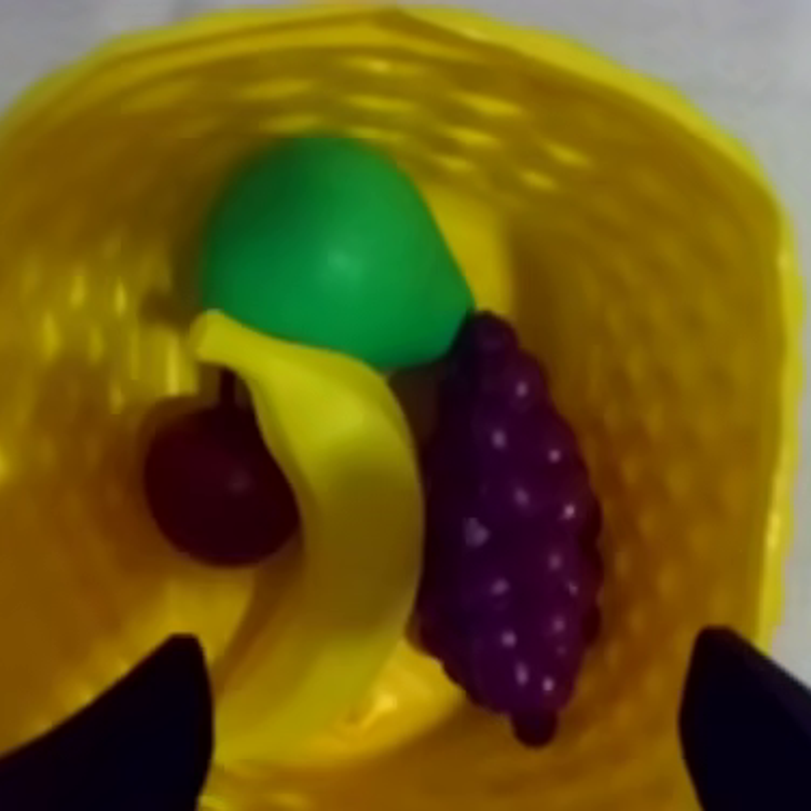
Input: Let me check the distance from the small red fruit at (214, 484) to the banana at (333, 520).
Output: approx 37 mm
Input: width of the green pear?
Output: Probably around 77 mm.
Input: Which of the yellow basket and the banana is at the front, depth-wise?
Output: It's the yellow basket.
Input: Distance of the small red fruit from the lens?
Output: Somewhere near 234 mm.
